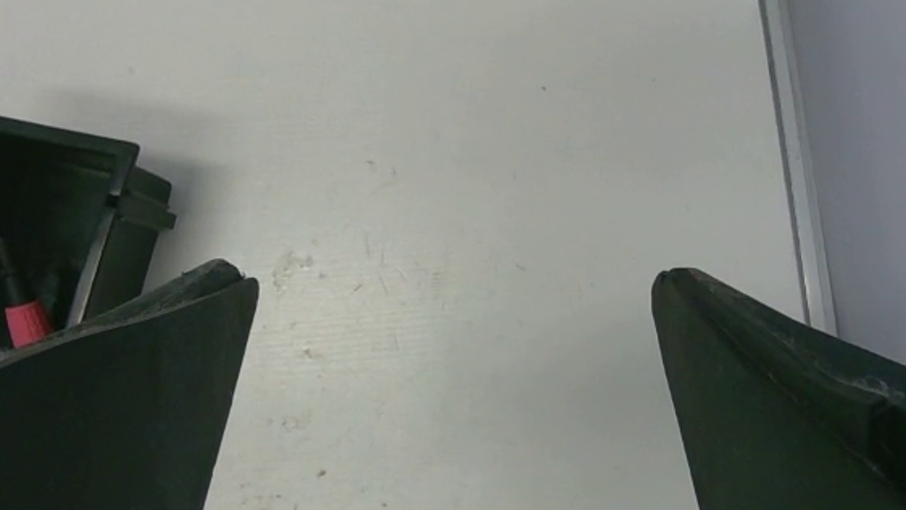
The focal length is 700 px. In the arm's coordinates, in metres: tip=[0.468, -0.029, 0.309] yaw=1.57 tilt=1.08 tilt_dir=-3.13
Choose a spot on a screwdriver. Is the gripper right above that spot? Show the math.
Screwdriver: pixel (24, 313)
Spot straight below the gripper: (464, 316)
Error right in the picture ≈ -0.264 m
Error up in the picture ≈ -0.001 m
Picture right, in the arm's axes = (cos(yaw), sin(yaw)) = (cos(1.57), sin(1.57)) = (0.001, 1.000)
Picture up, in the arm's axes = (-sin(yaw), cos(yaw)) = (-1.000, 0.001)
Move = error right × picture right + error up × picture up = -0.264 × (0.001, 1.000) + (-0.001) × (-1.000, 0.001) = (0.001, -0.264) m
New position = tip + move = (0.468, -0.029) + (0.001, -0.264) = (0.469, -0.293) m
Distance to move = √(0.001² + (-0.264)²) = 0.264 m
Lined up (within 0.02 m)? 0.264 ≥ 0.02, so no
